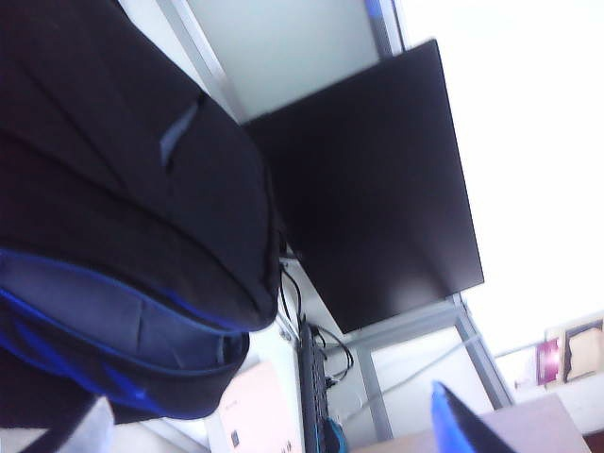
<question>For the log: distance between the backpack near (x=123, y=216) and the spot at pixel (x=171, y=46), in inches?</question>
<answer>18.2 in.</answer>
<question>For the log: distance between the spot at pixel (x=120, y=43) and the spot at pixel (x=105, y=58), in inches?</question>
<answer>1.3 in.</answer>
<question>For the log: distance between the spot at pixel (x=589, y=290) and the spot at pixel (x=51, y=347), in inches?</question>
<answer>49.0 in.</answer>
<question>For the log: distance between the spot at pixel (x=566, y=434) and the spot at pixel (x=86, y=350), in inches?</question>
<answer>31.6 in.</answer>
